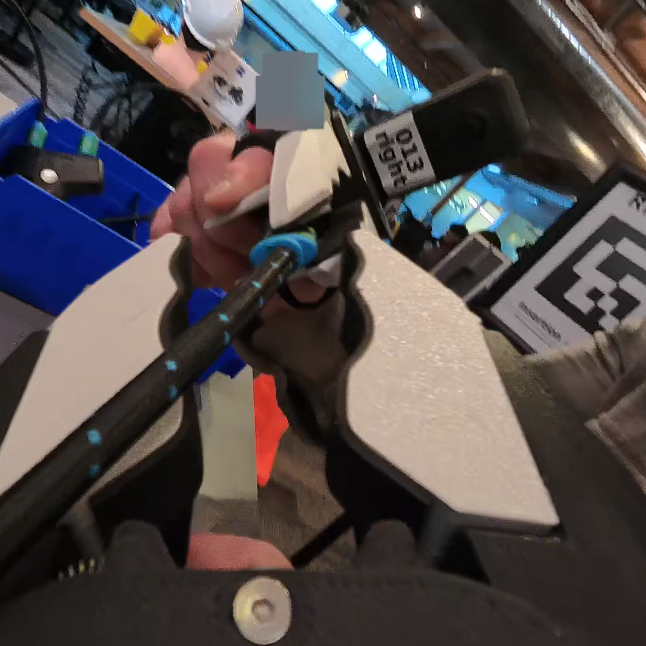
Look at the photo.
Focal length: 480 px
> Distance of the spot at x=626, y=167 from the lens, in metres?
Roughly 0.744 metres from the viewpoint.
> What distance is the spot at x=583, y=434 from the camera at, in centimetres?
Roughly 7.9 centimetres from the viewpoint.
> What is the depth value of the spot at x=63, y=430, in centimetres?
Depth: 6.9 centimetres.
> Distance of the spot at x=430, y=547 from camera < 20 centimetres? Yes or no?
Yes
